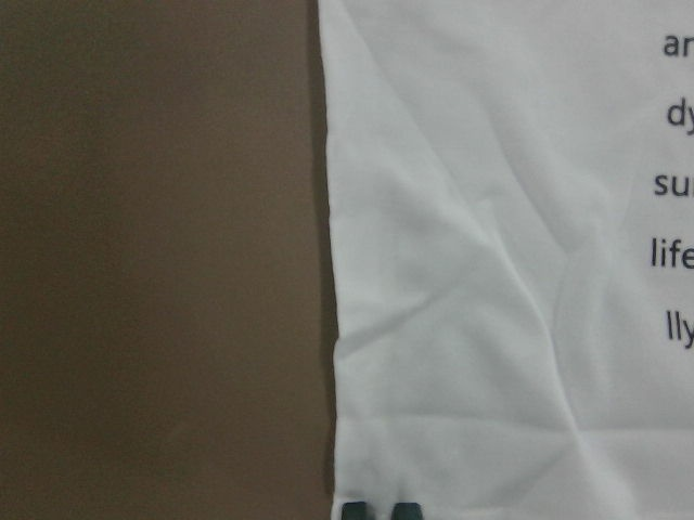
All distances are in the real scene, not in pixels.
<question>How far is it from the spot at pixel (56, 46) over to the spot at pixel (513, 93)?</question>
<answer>5.5 inches.</answer>
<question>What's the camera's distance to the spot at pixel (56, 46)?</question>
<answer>5.9 inches.</answer>
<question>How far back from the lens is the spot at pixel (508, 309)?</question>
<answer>6.1 inches.</answer>
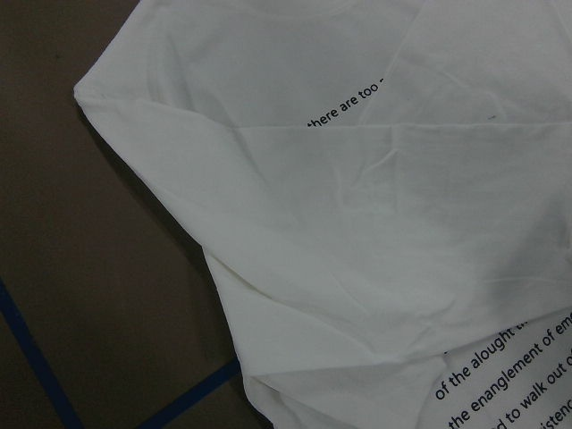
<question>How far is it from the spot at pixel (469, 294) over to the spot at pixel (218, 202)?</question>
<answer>8.1 inches.</answer>
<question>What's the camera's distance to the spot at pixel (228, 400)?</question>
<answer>11.4 inches.</answer>
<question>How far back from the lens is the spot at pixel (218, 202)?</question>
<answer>12.6 inches.</answer>
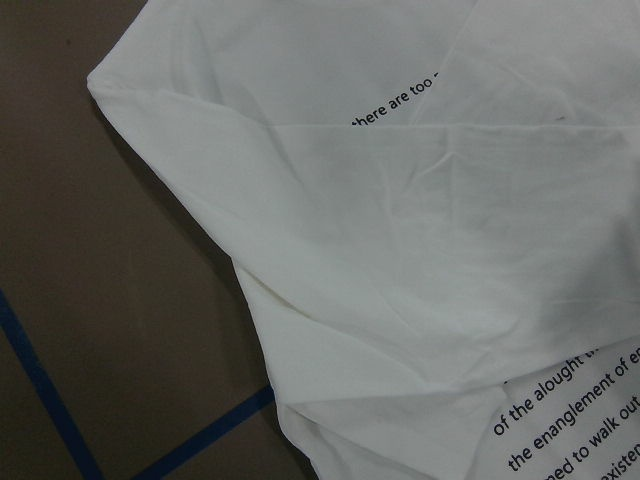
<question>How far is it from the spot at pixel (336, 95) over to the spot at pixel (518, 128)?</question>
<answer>5.5 inches.</answer>
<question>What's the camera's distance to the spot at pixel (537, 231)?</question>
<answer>13.1 inches.</answer>
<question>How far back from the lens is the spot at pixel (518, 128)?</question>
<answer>13.9 inches.</answer>
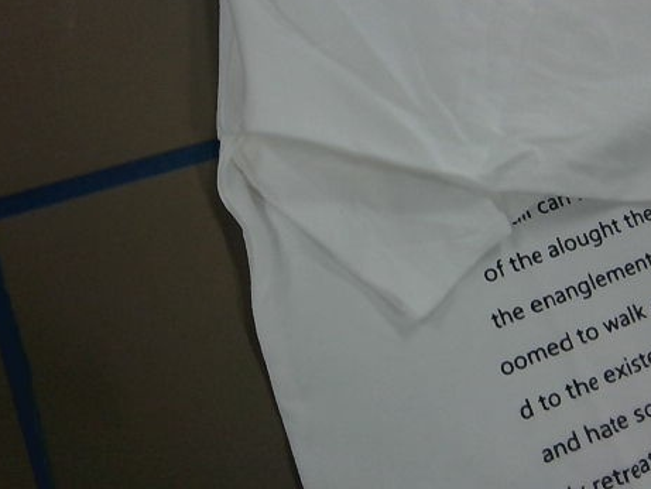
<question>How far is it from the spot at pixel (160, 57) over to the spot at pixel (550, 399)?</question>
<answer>9.8 inches.</answer>
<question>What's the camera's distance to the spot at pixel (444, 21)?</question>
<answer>13.4 inches.</answer>
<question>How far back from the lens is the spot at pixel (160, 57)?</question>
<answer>12.4 inches.</answer>
